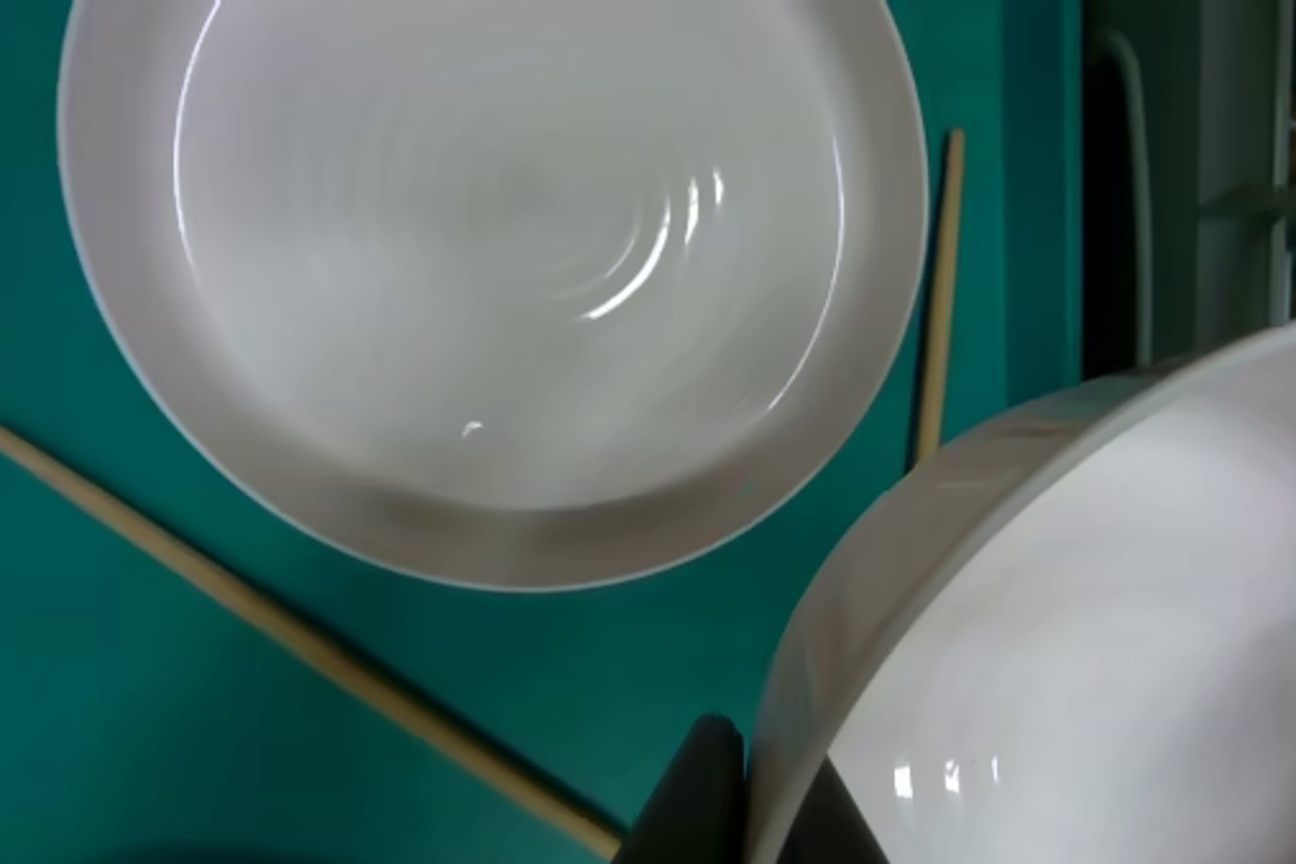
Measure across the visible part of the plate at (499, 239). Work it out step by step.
Physical size ≈ 18.5 cm
Edge pixels: (95, 295), (913, 295)
Apparent size = 913 - 95 = 818 px
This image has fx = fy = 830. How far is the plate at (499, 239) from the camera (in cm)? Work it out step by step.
Depth = focal length * physical size / apparent size = 830 * 18.5 / 818 = 18.8 cm
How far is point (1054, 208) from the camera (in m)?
0.23
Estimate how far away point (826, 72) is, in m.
0.21
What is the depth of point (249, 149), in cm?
18.5
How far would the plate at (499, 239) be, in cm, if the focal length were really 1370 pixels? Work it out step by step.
Depth = focal length * physical size / apparent size = 1370 * 18.5 / 818 = 31.0 cm
